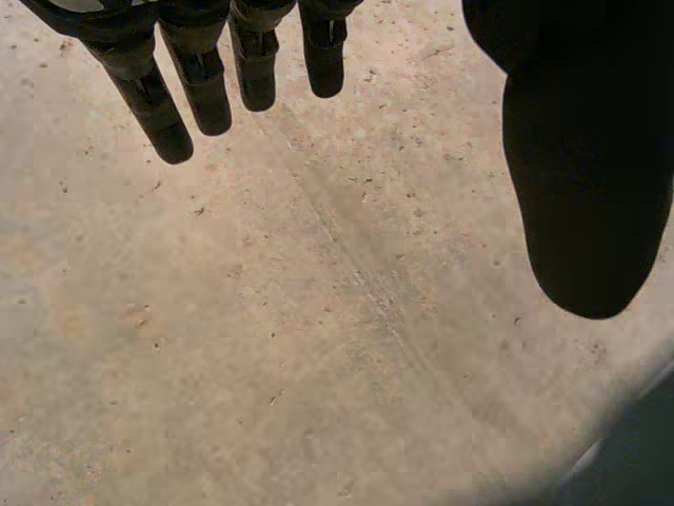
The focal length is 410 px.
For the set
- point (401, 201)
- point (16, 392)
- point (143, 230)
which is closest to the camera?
point (16, 392)

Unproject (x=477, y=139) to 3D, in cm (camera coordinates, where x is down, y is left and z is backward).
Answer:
(-17.4, -20.8, -61.5)

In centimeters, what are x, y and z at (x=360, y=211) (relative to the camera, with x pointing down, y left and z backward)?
(-5.8, -2.9, -53.5)

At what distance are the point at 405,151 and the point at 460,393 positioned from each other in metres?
0.327

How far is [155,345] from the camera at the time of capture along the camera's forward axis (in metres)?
0.431

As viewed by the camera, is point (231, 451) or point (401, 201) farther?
point (401, 201)

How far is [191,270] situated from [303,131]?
238mm

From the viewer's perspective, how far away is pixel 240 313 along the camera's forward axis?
0.460 metres

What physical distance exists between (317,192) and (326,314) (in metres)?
0.158

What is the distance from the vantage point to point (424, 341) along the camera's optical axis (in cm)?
49.6

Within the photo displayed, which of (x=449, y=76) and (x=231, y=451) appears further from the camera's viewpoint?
(x=449, y=76)

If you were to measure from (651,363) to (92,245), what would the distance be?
716 mm

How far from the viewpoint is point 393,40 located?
0.645 m

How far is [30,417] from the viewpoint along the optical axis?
0.388m

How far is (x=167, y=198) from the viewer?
485mm

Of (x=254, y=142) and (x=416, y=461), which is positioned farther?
(x=254, y=142)

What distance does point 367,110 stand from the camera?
0.589 metres

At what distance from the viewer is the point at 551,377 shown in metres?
0.515

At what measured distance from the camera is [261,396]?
437 millimetres

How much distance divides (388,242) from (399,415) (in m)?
0.207

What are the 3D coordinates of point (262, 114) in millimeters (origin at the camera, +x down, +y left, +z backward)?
(-190, 100, -550)

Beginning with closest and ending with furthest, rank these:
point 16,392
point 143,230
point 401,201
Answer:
point 16,392
point 143,230
point 401,201

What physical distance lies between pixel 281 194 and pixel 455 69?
36.4cm
